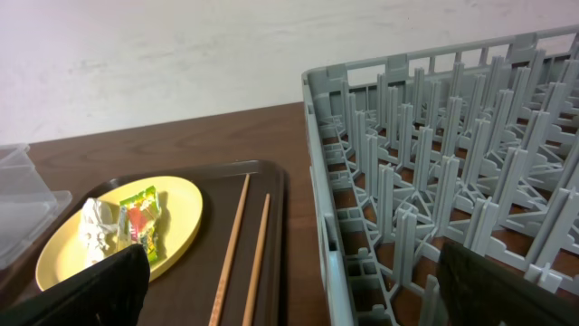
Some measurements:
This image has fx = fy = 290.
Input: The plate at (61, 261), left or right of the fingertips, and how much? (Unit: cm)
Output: left: 25.8 centimeters
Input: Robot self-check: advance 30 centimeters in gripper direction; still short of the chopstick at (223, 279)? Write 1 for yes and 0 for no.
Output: 0
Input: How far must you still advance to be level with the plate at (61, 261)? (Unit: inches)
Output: 7.1 inches
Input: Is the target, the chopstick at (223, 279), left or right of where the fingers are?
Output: left
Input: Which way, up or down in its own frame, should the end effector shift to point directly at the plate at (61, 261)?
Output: down
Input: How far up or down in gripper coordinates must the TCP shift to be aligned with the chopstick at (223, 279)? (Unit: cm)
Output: down: 14.7 centimeters
